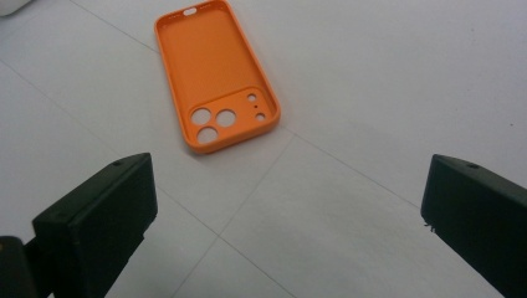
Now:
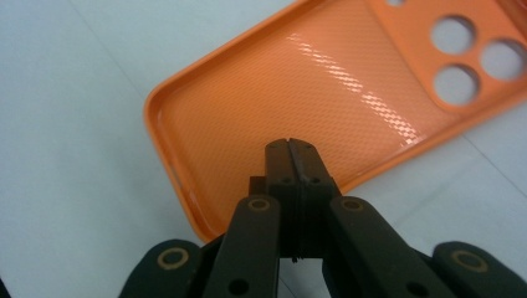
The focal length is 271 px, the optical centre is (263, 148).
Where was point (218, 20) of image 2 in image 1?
[153, 103]
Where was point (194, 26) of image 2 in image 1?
[139, 108]
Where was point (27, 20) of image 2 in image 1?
[31, 123]
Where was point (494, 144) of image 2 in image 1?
[300, 131]
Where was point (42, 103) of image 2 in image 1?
[41, 168]
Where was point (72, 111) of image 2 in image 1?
[63, 168]
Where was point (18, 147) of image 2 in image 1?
[22, 199]
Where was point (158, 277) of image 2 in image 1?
on the gripper
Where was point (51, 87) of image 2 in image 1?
[48, 157]
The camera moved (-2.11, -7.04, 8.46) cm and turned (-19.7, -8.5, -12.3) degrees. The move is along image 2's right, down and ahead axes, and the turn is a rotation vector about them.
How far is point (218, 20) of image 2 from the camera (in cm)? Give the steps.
Match in image 1: (153, 103)
Lens distortion: small
With the camera's turn undone = (153, 103) rotated by (19.7, 8.5, 12.3) degrees = (209, -19)
Shift in y = -19 − 20 = -39 px
Pixels from centre = -19 − 148 = -167 px
Depth = (focal length × move down − pixels from centre × move ahead) / shift = (271 × (-7.04) − (-167) × 8.46) / (-39) = (-1907.84 − (-1412.82)) / (-39) = -495.02 / (-39) = 12.7 cm
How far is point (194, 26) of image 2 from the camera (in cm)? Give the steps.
Match in image 1: (139, 108)
Lens distortion: small
With the camera's turn undone = (139, 108) rotated by (19.7, 8.5, 12.3) degrees = (194, -15)
Shift in y = -15 − 26 = -41 px
Pixels from centre = -15 − 148 = -163 px
Depth = (focal length × move down − pixels from centre × move ahead) / shift = (271 × (-7.04) − (-163) × 8.46) / (-41) = (-1907.84 − (-1378.98)) / (-41) = -528.86 / (-41) = 12.9 cm
